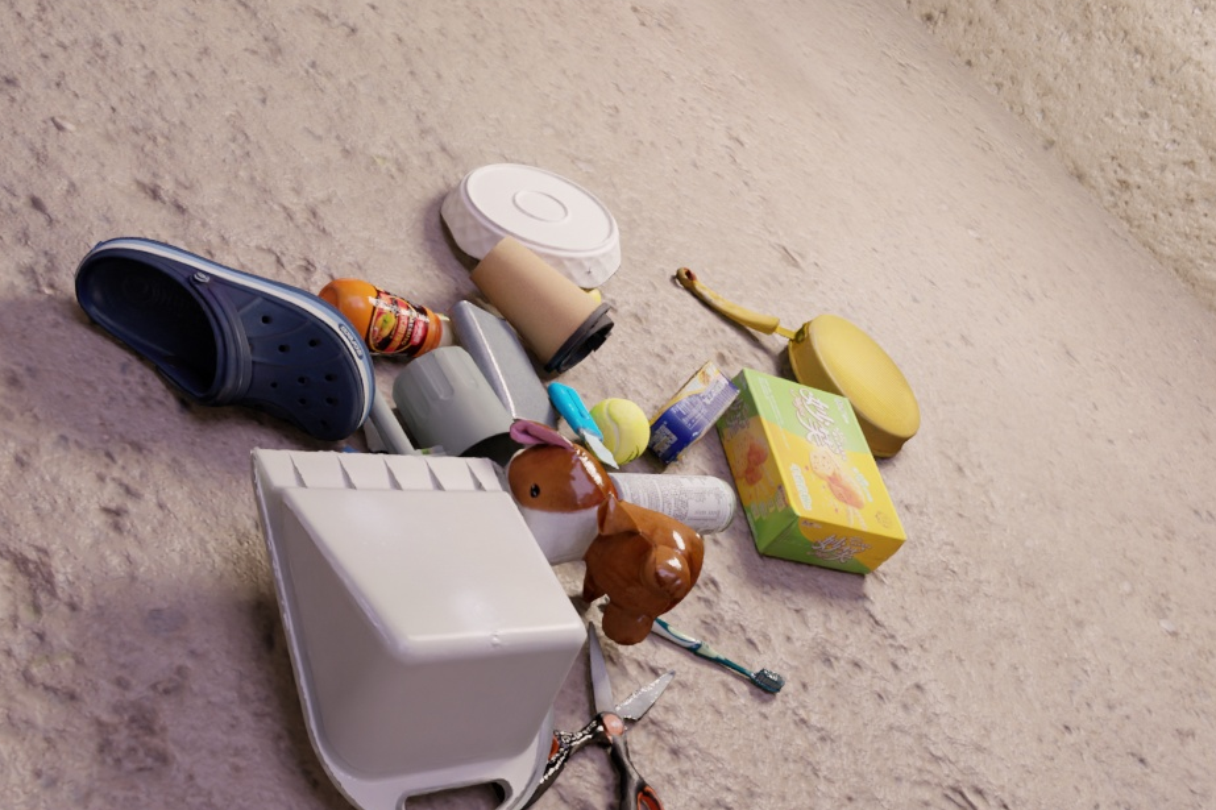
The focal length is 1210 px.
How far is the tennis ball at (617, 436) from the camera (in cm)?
117.9
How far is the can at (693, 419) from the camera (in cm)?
126.0
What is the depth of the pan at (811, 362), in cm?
149.9
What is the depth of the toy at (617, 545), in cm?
101.1
